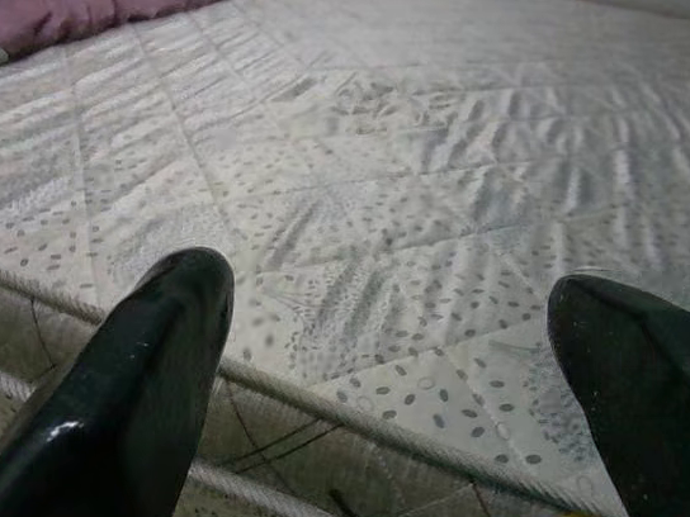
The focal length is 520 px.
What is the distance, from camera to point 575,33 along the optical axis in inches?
38.18

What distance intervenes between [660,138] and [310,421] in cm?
58.5

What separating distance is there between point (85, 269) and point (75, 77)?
1.195ft

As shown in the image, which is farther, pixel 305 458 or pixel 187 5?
pixel 187 5

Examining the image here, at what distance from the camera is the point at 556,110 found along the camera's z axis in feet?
2.17

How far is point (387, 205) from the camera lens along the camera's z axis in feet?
1.48

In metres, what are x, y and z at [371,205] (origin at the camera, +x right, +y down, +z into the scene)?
(0.023, -0.047, 0.450)

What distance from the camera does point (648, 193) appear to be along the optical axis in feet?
1.68

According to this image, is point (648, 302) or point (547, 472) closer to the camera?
point (648, 302)

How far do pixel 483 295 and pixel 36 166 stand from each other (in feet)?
1.31

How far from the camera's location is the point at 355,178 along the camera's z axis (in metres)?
0.48

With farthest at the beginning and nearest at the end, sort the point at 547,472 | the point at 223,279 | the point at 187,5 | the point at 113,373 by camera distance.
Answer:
the point at 187,5 > the point at 547,472 > the point at 223,279 > the point at 113,373

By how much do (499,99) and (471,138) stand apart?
0.14 meters

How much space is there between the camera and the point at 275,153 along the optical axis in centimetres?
50.7

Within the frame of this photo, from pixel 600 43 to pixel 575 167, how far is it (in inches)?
21.45

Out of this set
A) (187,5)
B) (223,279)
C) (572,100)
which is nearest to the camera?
(223,279)

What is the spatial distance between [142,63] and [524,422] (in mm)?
622

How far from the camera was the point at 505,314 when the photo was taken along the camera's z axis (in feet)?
1.17

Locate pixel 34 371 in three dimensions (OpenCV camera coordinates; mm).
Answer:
(-202, 74, 340)

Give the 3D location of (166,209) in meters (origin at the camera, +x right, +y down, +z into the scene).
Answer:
(-0.145, -0.040, 0.422)

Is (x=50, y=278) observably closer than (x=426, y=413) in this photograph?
No

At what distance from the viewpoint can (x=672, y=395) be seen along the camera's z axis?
2.56 inches

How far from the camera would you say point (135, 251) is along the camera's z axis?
379 millimetres
